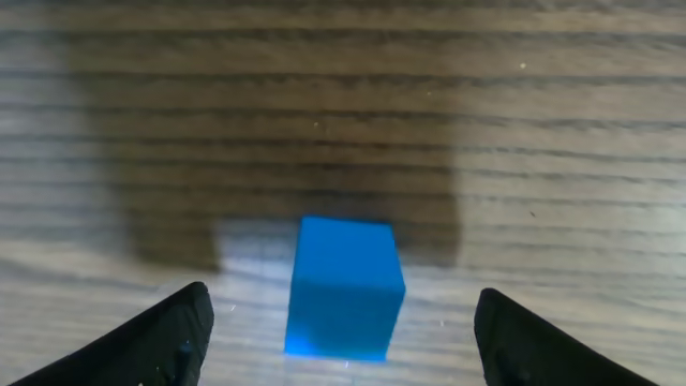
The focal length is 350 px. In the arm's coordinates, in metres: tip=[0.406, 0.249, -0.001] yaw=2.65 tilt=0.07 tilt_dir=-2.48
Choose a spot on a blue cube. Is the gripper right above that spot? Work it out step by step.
Blue cube: at (345, 288)
Going straight down, the gripper lands at: (342, 304)
Error right in the image ≈ 0.000 m
Error up in the image ≈ 0.017 m
Image right, in the arm's axes = (cos(yaw), sin(yaw)) = (cos(2.65), sin(2.65)) = (-0.882, 0.472)
Image up, in the arm's axes = (-sin(yaw), cos(yaw)) = (-0.472, -0.882)
Move = error right × image right + error up × image up = 0.000 × (-0.882, 0.472) + 0.017 × (-0.472, -0.882) = (-0.008, -0.015) m
Goal = tip + move = (0.406, 0.249) + (-0.008, -0.015) = (0.398, 0.234) m
Length of the move = √((-0.008)² + (-0.015)²) = 0.017 m
Lined up (within 0.02 m)? 0.017 < 0.02, so yes
